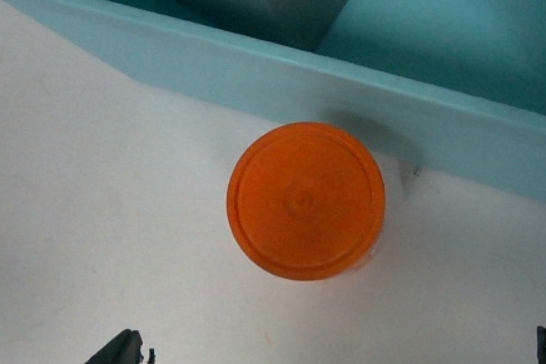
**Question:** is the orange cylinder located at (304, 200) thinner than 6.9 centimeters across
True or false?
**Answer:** true

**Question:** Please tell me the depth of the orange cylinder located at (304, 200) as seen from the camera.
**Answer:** Its depth is about 14.1 centimeters.

